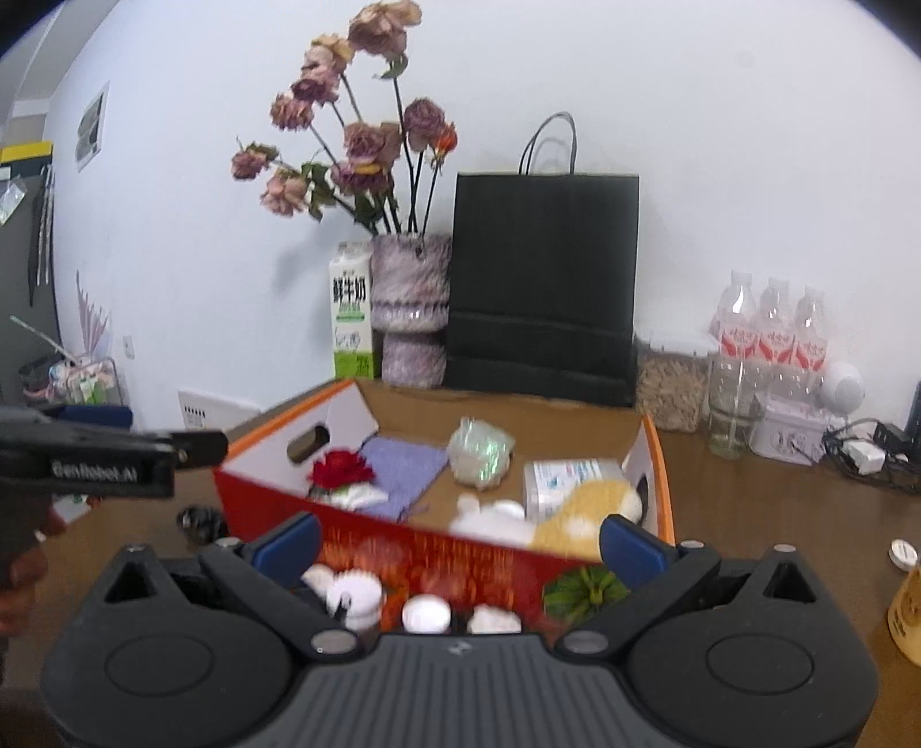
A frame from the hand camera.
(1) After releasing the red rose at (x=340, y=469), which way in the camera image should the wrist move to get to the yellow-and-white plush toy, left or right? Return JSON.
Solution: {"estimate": "right"}
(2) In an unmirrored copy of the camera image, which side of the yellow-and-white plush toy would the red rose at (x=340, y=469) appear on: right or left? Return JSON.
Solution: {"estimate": "left"}
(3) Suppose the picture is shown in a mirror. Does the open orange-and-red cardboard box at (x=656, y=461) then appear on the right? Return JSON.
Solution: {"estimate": "no"}
